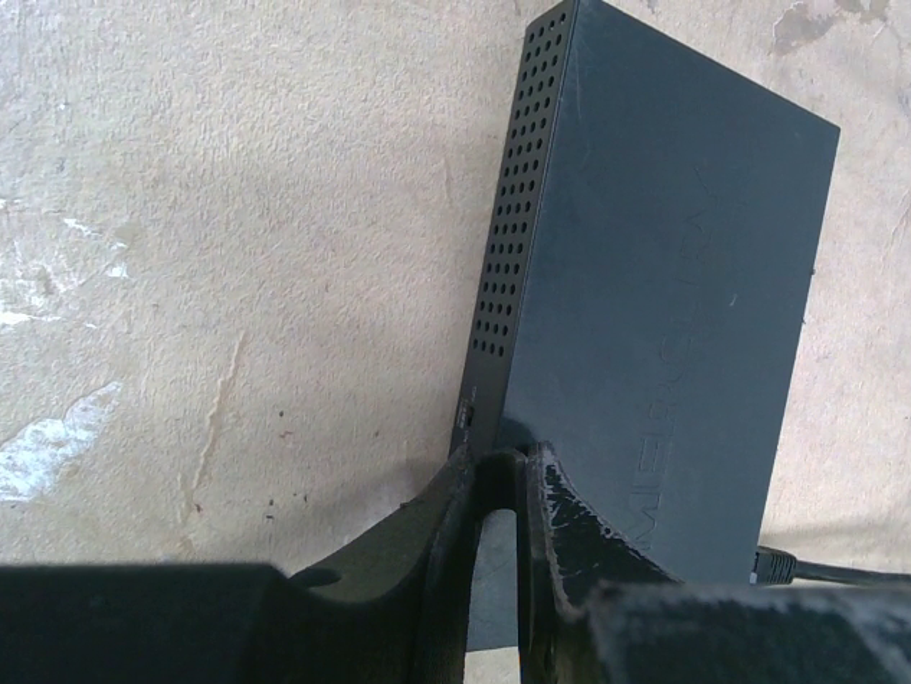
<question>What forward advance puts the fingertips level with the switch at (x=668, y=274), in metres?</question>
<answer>0.042 metres</answer>
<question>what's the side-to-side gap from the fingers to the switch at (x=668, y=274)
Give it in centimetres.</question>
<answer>right 4.2 centimetres</answer>
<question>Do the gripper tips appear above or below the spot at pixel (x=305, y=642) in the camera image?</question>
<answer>above</answer>
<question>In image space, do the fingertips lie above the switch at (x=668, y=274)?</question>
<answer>no</answer>
